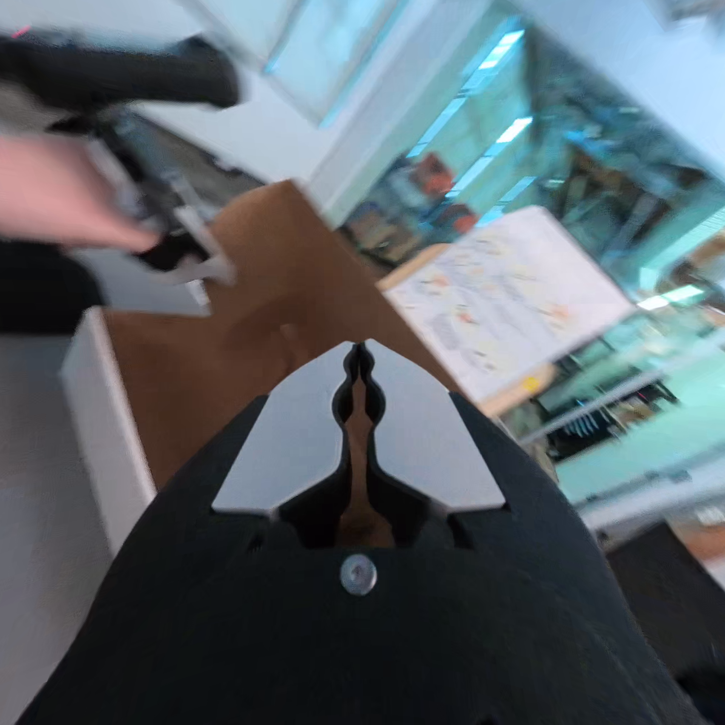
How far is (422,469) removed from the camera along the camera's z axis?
7.2 centimetres

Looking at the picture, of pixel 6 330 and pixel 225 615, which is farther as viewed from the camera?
pixel 6 330

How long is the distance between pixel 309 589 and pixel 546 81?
200.66 inches

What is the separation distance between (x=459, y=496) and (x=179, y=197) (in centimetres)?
29.3

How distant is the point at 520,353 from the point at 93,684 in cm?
59.3

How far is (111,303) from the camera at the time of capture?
0.40 meters

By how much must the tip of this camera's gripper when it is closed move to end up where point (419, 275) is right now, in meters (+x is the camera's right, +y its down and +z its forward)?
(0.115, -0.168, 0.468)

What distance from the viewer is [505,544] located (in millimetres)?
57

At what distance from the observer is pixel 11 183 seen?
18.3cm

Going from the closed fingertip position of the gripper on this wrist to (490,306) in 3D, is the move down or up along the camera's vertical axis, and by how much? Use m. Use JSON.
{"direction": "up", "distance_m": 0.096}

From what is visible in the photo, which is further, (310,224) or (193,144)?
(193,144)

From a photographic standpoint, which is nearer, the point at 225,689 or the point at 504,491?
the point at 225,689

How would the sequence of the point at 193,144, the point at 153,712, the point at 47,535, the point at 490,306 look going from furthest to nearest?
the point at 193,144, the point at 490,306, the point at 47,535, the point at 153,712

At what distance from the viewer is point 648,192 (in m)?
3.46

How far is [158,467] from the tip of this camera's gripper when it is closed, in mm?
307

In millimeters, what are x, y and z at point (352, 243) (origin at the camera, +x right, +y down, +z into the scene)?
(-133, -1583, 4055)

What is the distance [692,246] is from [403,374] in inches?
200.14

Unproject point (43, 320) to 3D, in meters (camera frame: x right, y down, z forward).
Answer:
(-0.336, -0.044, 0.320)

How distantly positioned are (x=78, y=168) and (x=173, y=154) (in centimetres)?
275.0

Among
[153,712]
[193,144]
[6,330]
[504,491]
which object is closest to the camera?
[153,712]

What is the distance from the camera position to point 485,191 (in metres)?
4.98

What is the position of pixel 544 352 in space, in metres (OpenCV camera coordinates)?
(0.317, -0.017, 0.529)

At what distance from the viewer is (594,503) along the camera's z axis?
347.8 centimetres

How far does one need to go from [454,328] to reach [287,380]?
520 millimetres

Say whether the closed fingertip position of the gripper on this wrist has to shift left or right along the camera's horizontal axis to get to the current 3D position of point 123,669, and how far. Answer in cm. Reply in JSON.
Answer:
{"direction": "left", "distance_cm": 3.1}

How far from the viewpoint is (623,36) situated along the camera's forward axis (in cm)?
207.2

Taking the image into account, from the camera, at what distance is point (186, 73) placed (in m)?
0.18
